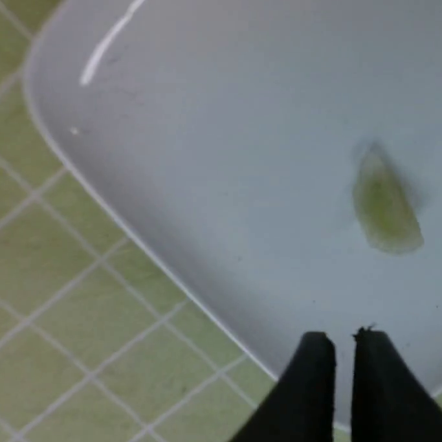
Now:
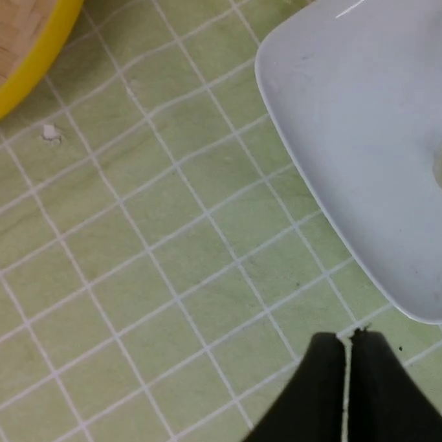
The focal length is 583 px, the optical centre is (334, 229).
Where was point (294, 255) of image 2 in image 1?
[170, 356]
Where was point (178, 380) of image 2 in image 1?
out of view
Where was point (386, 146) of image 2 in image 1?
[275, 186]
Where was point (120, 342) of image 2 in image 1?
out of view
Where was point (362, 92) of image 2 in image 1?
[223, 107]
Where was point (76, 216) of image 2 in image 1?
out of view
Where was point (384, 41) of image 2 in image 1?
[244, 13]
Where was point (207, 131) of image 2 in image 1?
out of view
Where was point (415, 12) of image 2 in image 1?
out of view
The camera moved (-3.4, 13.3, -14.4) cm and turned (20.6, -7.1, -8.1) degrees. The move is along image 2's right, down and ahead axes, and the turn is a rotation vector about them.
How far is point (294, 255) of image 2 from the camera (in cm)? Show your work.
Match in image 1: (170, 356)
Lens distortion: small
Corrected for the turn = (170, 356) rotated by (-20.6, 7.1, 8.1) degrees = (194, 573)
Parallax in y = 573 − 255 = 318 px
Pixels from centre = 573 − 229 = 344 px
Depth = (focal length × move down − pixels from centre × move ahead) / parallax = (583 × 13.3 − 344 × (-14.4)) / 318 = (7753.9 − (-4953.6)) / 318 = 12707.5 / 318 = 40.0 cm
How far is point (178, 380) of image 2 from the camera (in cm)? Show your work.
Match in image 1: out of view, so can't triangulate
Estimated depth ≈ 39.4 cm
